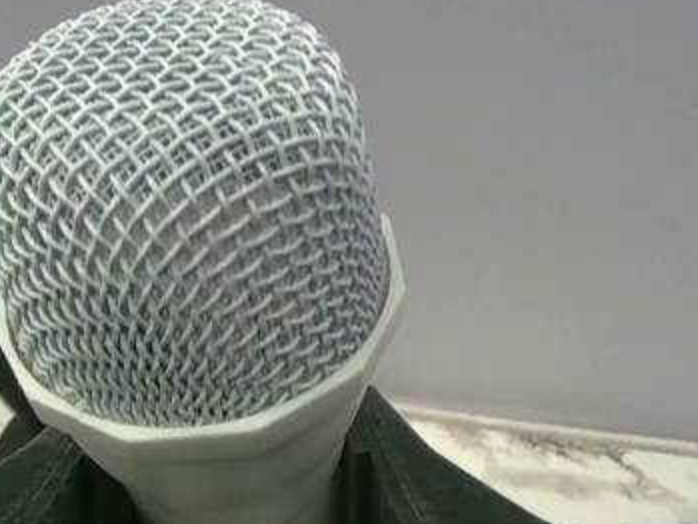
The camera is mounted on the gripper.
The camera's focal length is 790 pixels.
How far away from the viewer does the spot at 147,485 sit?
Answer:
91 mm
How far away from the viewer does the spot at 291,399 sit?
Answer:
87 mm
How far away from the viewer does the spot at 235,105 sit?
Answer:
80 mm
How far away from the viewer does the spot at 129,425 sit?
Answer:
86 mm
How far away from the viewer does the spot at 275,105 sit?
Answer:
81 mm
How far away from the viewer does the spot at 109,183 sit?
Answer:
76 mm
